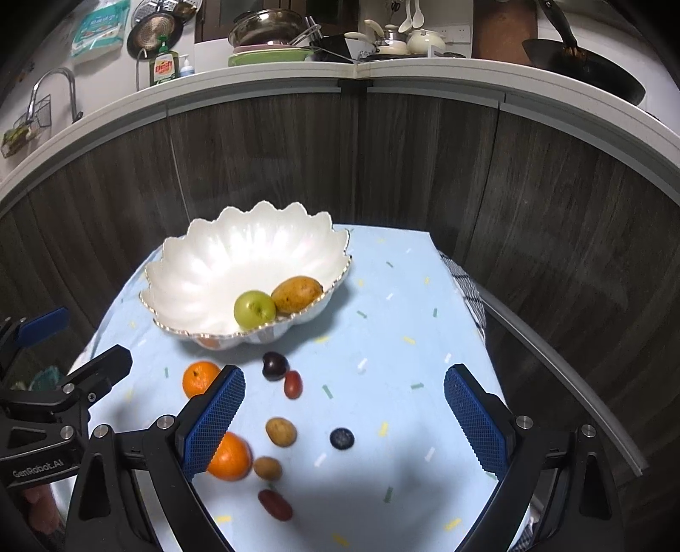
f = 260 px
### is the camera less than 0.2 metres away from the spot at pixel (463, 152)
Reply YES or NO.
NO

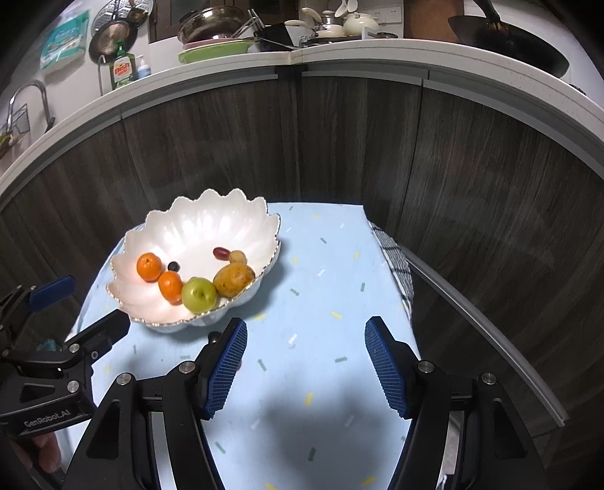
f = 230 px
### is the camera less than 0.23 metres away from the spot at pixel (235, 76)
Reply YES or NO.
NO

